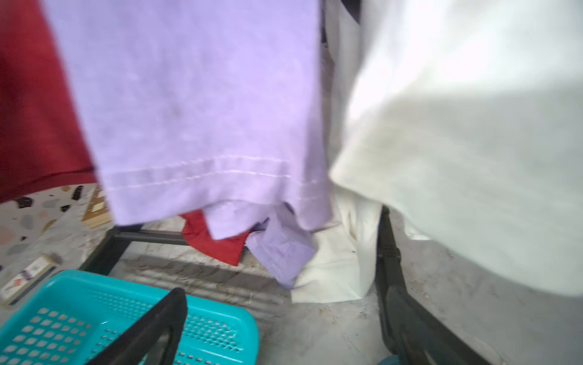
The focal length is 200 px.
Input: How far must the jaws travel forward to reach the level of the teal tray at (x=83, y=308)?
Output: 144 mm
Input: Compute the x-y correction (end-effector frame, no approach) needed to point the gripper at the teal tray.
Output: 331 mm left and 231 mm down
